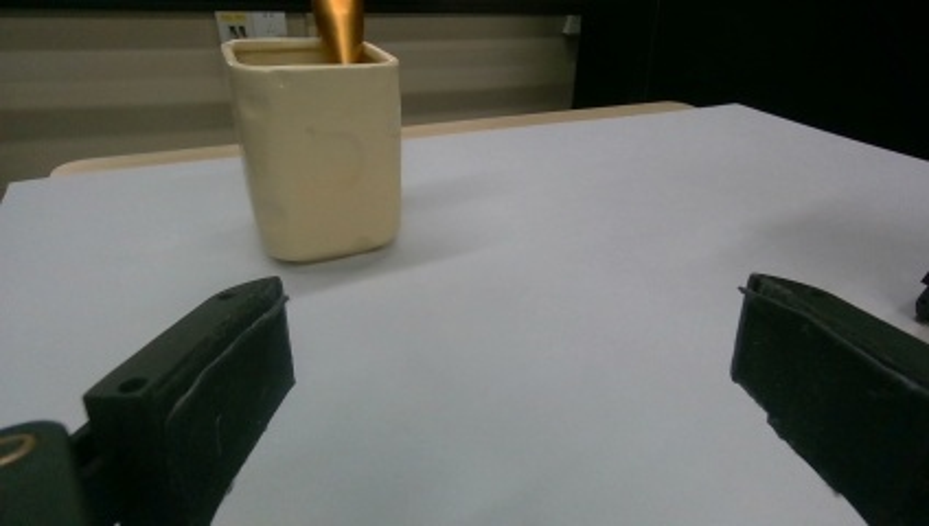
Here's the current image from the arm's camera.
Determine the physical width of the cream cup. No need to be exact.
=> 8 cm.
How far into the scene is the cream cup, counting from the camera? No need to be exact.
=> 24 cm.
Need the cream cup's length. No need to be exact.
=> 13 cm.
